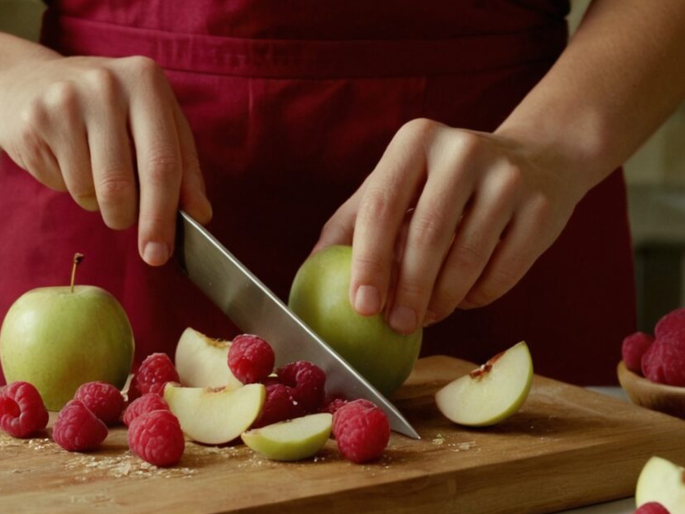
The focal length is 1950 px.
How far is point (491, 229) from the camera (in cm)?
102.3
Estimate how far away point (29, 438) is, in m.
0.99
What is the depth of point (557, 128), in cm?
108.0
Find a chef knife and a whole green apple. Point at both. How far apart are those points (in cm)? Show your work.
Chef knife: at (269, 315), depth ≈ 106.3 cm
Whole green apple: at (347, 324), depth ≈ 106.7 cm
Gap in the image plane ≈ 4.3 cm
Depth gap = 106.7 − 106.3 = 0.4 cm
Straight-line distance = √(gap in the image plane² + depth gap²) = √(4.3² + 0.4²) = 4.3 cm
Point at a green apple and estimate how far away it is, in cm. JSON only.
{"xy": [66, 341], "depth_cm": 107.2}
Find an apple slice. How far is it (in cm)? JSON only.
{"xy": [215, 411], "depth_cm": 98.5}
